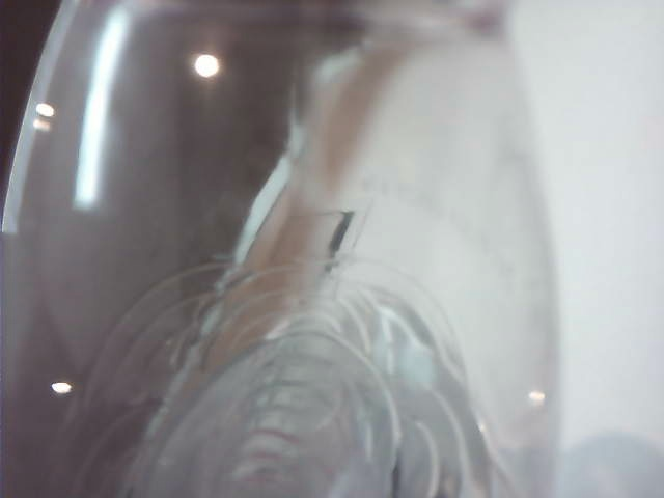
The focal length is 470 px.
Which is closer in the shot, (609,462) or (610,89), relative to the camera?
(609,462)

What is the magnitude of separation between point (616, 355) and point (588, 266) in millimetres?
40

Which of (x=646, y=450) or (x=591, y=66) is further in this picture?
(x=591, y=66)

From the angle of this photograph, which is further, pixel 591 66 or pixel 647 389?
pixel 591 66

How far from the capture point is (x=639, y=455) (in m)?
0.153

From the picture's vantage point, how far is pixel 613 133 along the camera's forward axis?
0.721ft

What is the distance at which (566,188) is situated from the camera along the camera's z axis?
22.3 centimetres

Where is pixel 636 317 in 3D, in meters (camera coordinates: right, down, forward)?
(0.109, 0.025, 0.174)

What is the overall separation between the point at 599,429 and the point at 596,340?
33 millimetres

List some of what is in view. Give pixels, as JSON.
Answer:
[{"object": "mineral water bottle", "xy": [310, 312]}]

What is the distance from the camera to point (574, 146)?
0.760 feet

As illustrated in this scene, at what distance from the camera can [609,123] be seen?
0.223m

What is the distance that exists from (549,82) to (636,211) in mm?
105

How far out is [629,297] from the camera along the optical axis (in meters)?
0.180

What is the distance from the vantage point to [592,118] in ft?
0.760

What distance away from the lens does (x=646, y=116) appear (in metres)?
0.211

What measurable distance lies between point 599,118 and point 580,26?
0.248ft

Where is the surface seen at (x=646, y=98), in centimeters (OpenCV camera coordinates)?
(14.0, -7.0, 21.6)
